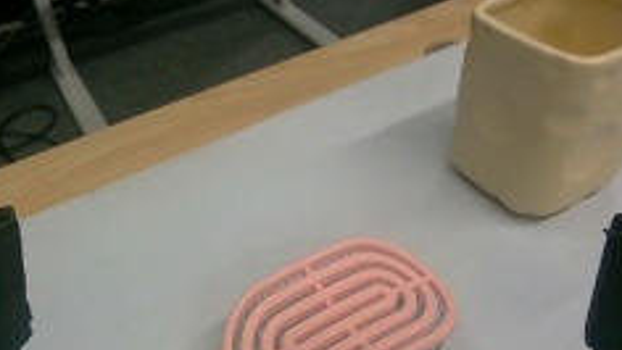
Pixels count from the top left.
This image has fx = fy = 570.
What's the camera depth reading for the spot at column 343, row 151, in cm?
41.5cm.
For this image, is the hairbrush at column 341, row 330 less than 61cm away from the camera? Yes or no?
Yes.
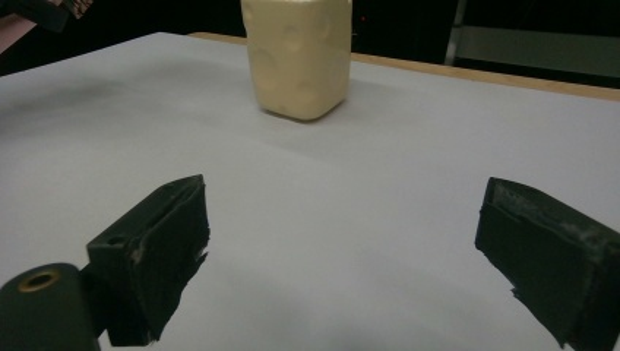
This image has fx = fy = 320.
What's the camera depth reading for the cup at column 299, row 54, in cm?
27.3cm.
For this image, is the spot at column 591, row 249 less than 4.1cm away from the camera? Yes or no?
No.
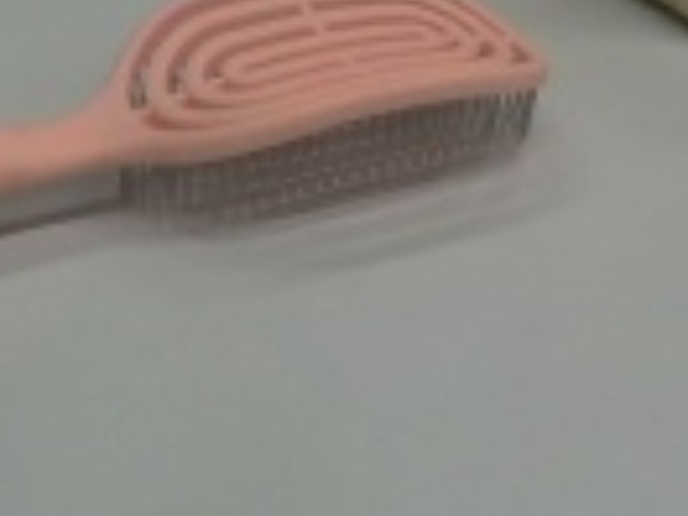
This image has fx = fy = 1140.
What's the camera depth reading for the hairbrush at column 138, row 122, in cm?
28.0cm.
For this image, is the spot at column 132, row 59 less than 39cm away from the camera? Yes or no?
Yes.
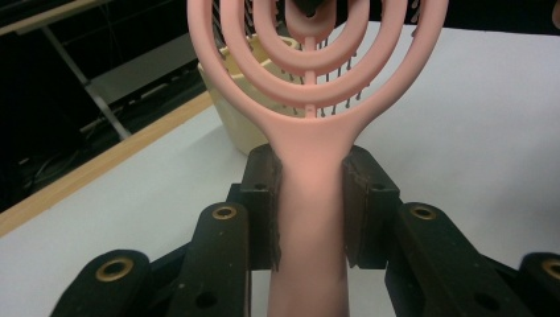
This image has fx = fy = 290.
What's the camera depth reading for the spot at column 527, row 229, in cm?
20.8cm.
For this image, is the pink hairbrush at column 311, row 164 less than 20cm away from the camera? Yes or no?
Yes.
